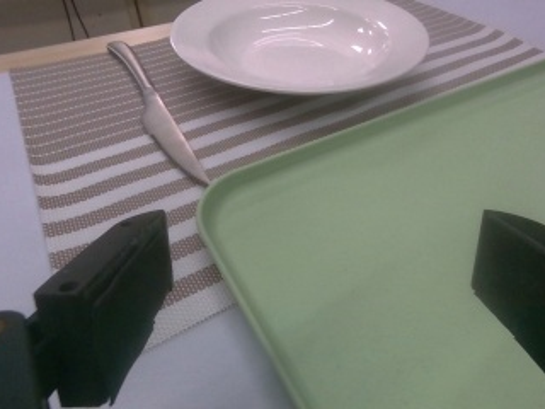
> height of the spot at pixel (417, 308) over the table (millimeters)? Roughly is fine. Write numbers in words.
Zero millimetres
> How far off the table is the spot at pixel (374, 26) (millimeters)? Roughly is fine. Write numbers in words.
Twenty-seven millimetres
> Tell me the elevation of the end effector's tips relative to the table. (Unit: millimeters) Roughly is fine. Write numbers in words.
Seventy millimetres
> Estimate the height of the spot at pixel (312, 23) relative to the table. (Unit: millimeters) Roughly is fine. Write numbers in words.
Sixteen millimetres
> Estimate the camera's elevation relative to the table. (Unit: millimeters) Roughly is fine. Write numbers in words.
One hundred fifty-seven millimetres
